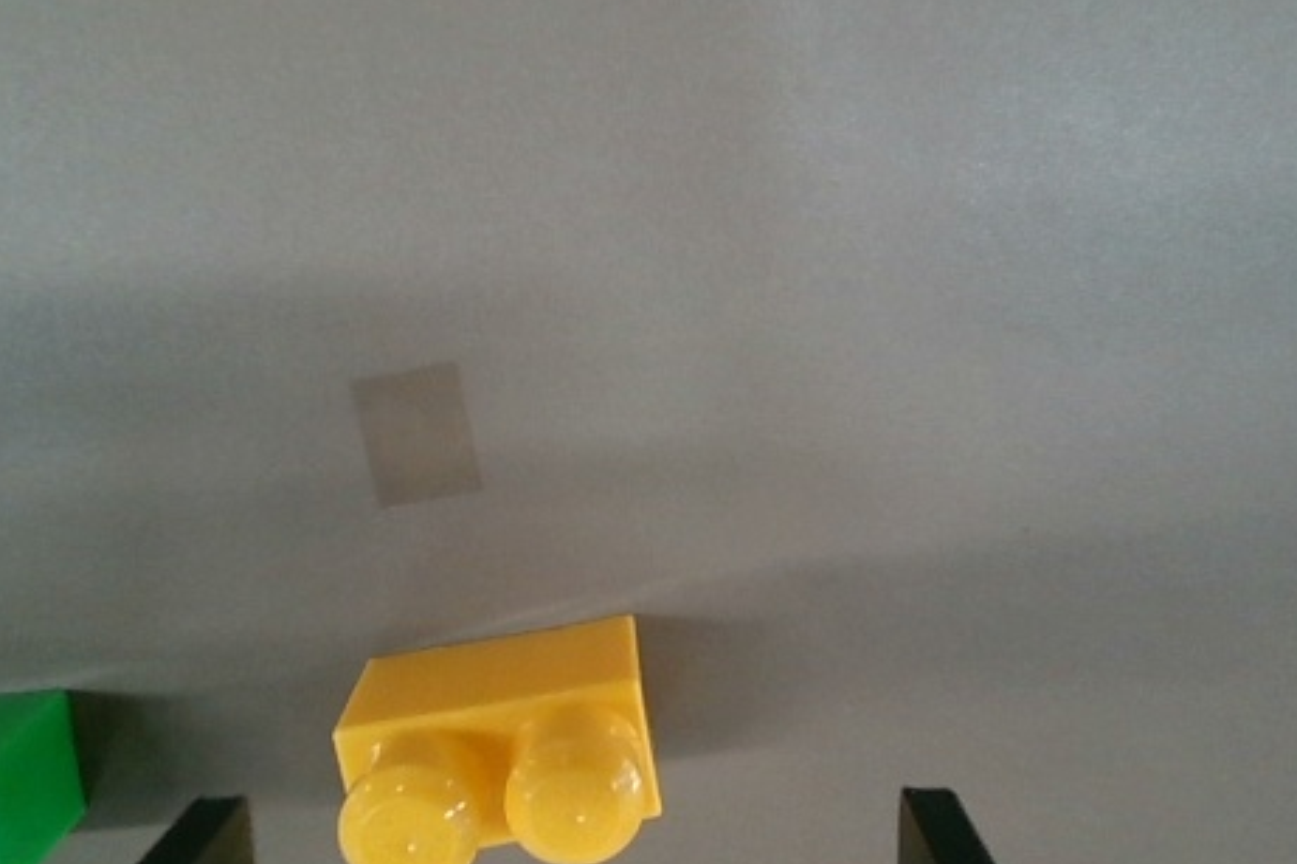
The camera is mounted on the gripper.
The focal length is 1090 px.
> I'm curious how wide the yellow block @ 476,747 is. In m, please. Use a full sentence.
A grasp on the yellow block @ 476,747 requires a jaw opening of about 0.060 meters.
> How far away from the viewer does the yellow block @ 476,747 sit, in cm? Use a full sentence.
Relative to the camera, the yellow block @ 476,747 sits at a depth of 22.4 centimeters.
